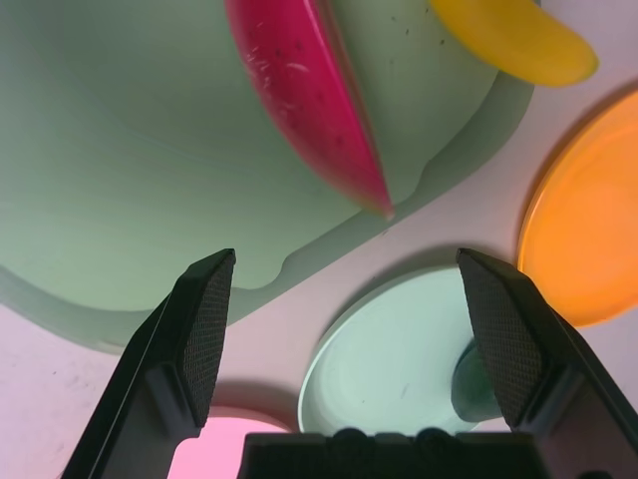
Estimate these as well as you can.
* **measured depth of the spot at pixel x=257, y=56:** 16.4 centimetres.
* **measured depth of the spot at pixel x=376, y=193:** 17.6 centimetres.
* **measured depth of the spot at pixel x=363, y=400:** 29.8 centimetres.
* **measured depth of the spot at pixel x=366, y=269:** 25.6 centimetres.
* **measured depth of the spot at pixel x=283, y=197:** 22.1 centimetres.
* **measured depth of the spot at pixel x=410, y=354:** 29.1 centimetres.
